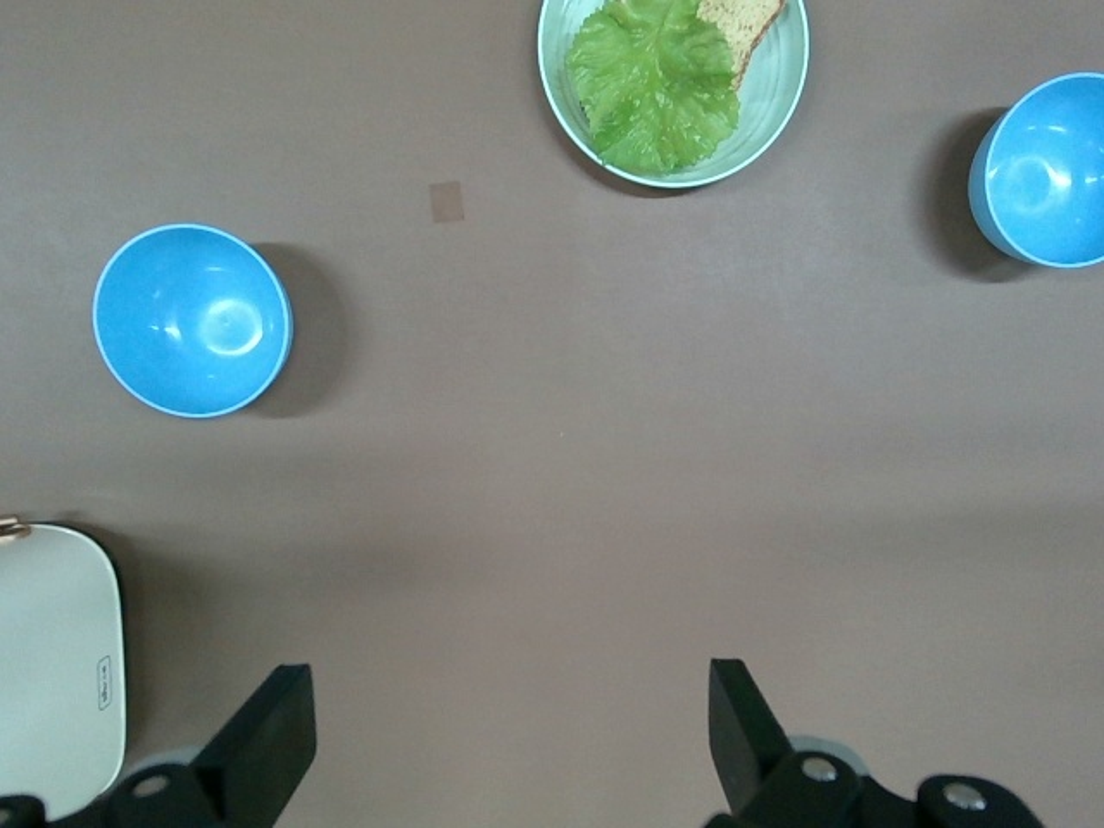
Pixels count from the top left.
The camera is 21.0 inches above the work surface.
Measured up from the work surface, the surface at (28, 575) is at 3.3 inches.
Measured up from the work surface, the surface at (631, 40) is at 1.2 inches.
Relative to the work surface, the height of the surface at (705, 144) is 1.4 inches.
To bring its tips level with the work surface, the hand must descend 14.9 inches.
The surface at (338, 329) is 0.0 inches above the work surface.
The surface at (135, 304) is 1.4 inches above the work surface.
